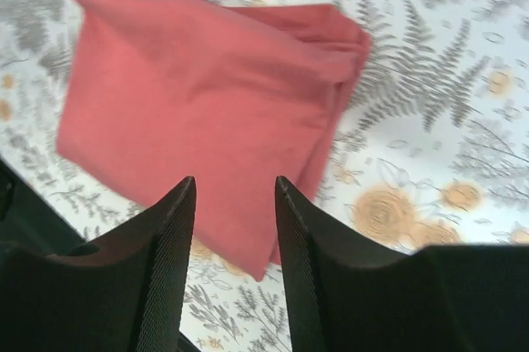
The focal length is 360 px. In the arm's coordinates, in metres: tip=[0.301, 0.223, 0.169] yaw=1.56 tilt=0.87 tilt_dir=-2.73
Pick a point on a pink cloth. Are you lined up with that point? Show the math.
Pink cloth: pixel (226, 96)
Where the gripper would land if lowered vertically: (312, 147)
Offset right in the image ≈ -0.070 m
Offset up in the image ≈ 0.037 m
Image right, in the arm's axes = (cos(yaw), sin(yaw)) = (cos(1.56), sin(1.56)) = (0.011, 1.000)
Image up, in the arm's axes = (-sin(yaw), cos(yaw)) = (-1.000, 0.011)
Move = offset right × image right + offset up × image up = -0.070 × (0.011, 1.000) + 0.037 × (-1.000, 0.011) = (-0.038, -0.070) m
Goal = tip + move = (0.301, 0.223) + (-0.038, -0.070) = (0.263, 0.153) m
Distance to move = √((-0.038)² + (-0.070)²) = 0.080 m
Lined up (within 0.02 m)? 0.080 ≥ 0.02, so no
